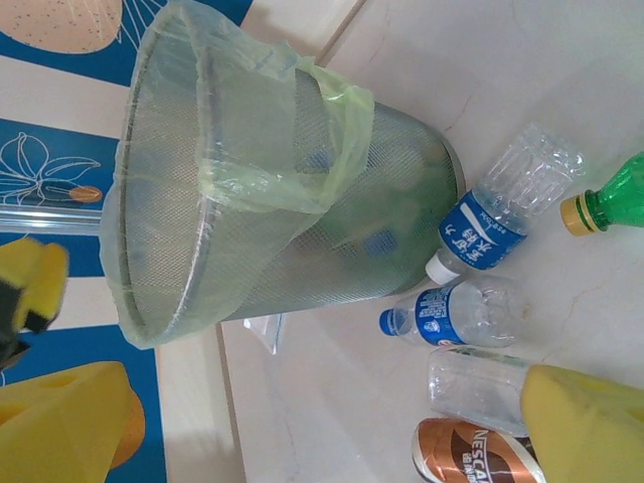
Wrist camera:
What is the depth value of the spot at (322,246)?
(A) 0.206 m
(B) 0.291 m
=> B
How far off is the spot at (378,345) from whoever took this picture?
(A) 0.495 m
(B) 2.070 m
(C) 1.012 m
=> A
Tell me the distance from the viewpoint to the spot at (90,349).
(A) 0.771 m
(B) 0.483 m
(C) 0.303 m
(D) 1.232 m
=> A
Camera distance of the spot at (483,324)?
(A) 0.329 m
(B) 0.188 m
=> A
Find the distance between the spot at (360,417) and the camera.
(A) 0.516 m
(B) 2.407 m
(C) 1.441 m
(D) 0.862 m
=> A
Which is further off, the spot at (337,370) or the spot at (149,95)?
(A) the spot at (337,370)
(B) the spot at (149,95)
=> A
